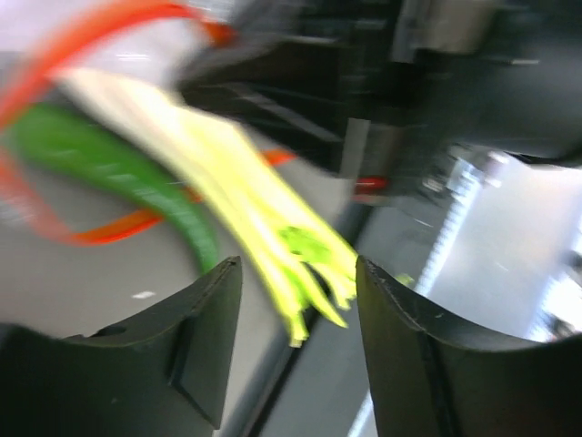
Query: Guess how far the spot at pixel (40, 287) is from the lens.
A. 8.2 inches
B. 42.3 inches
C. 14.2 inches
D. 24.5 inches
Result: A
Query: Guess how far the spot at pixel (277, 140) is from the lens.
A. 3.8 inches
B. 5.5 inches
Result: B
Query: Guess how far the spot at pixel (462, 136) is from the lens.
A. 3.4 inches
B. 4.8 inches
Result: A
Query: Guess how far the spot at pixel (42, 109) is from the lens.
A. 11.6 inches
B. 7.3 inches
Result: B
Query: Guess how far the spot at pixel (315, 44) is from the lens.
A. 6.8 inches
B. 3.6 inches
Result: B
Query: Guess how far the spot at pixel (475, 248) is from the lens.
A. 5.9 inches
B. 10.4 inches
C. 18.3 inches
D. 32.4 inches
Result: C
